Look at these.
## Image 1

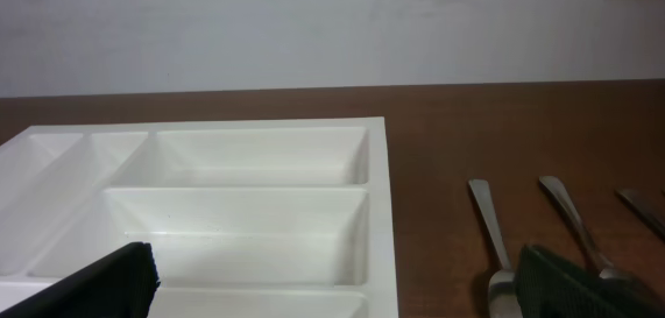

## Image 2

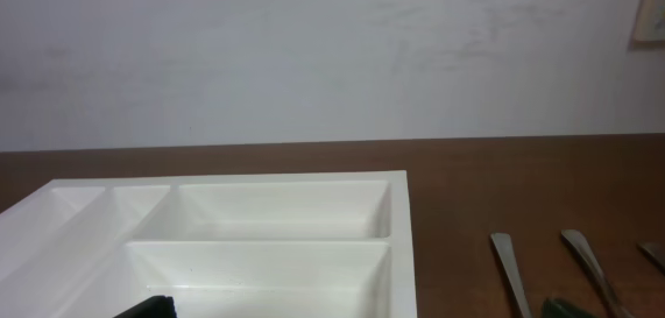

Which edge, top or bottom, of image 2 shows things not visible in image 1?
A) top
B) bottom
A) top
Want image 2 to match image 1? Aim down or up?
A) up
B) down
B) down
